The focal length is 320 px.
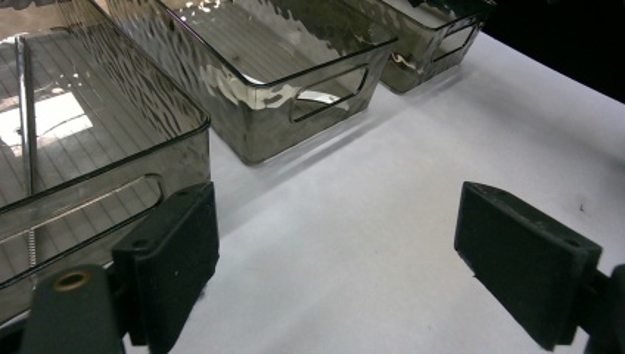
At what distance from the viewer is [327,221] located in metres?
0.233

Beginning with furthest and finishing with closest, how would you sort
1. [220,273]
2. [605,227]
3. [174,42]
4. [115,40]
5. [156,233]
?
[605,227] > [174,42] > [115,40] > [220,273] > [156,233]

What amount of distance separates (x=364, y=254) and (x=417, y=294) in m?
0.043

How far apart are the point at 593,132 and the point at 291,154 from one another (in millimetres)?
376

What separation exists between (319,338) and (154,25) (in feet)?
0.879

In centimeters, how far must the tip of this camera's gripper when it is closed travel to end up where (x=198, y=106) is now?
10.4

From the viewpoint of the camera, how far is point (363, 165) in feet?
0.905

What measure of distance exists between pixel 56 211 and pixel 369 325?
171mm

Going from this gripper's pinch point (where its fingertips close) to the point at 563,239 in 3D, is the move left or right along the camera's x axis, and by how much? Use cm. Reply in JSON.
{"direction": "right", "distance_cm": 4.3}

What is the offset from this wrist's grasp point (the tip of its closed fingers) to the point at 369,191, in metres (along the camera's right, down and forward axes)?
(0.036, 0.004, 0.145)

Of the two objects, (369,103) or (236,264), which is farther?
(369,103)

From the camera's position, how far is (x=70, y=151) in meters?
0.226

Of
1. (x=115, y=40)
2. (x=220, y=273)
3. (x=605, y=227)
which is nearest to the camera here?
(x=220, y=273)

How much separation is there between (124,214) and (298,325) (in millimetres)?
129

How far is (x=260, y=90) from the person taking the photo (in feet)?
0.645

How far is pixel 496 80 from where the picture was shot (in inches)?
16.49

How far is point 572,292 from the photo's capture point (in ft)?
0.213

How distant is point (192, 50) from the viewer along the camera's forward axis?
0.231 meters

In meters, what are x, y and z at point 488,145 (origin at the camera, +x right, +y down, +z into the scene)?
(0.181, -0.033, 0.327)

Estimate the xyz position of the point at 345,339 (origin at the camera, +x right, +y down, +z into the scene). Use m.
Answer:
(0.019, 0.094, 0.185)

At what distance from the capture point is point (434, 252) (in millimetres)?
233

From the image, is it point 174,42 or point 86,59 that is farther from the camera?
point 86,59

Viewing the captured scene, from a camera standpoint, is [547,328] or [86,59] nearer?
[547,328]

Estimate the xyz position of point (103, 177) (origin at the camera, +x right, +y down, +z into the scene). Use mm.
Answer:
(-91, 0, 139)

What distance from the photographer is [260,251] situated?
0.209m

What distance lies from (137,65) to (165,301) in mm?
195

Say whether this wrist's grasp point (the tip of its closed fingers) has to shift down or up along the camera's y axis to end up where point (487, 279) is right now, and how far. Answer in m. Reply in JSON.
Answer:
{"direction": "down", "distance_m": 0.020}
